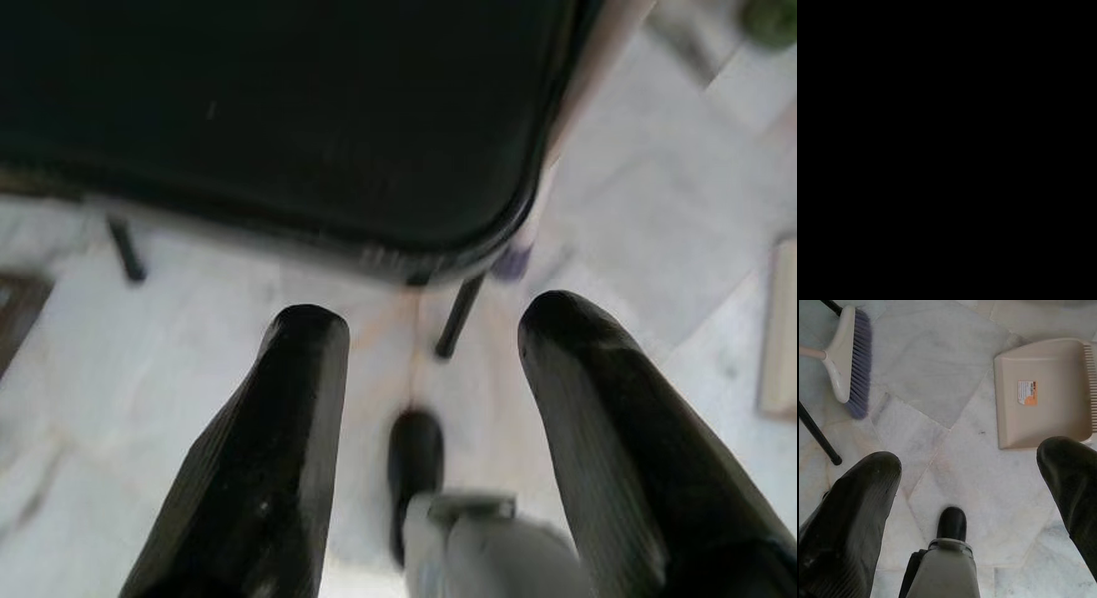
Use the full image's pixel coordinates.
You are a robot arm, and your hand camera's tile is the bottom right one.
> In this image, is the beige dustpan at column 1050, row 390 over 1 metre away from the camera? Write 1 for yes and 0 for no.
0
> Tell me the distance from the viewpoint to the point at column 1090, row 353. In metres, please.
0.580 metres
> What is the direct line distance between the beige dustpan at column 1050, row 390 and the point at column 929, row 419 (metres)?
0.320 metres
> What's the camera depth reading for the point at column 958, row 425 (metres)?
0.683 metres
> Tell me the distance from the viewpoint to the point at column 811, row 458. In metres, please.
0.691 metres
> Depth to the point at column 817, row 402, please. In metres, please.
0.702 metres
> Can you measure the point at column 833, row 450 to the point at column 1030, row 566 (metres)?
0.583 metres
